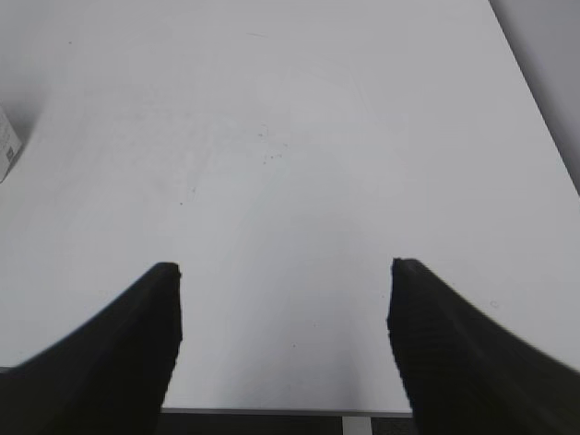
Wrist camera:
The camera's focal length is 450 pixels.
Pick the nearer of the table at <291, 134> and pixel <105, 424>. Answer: Pixel <105, 424> is nearer the lens.
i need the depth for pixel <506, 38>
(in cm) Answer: That's 62.1cm.
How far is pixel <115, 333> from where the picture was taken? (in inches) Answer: It's about 3.3in away.
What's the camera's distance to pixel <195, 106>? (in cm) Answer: Its depth is about 50.6cm.
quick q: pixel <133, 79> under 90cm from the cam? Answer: yes
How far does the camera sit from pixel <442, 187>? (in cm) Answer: Maybe 45.7cm.
